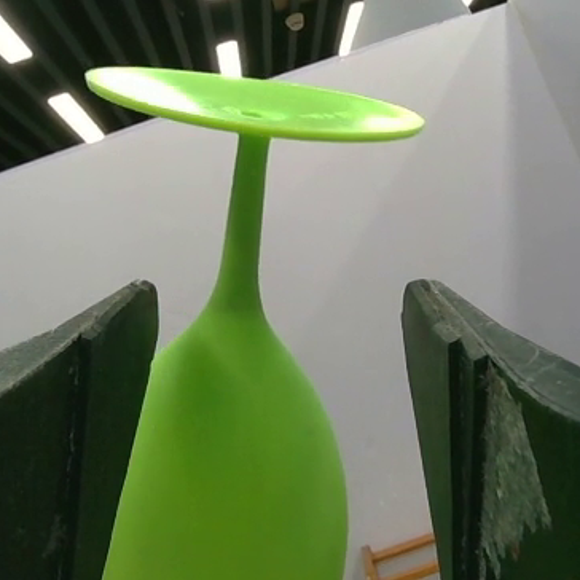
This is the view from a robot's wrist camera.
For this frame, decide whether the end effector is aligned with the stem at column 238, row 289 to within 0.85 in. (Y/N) Y
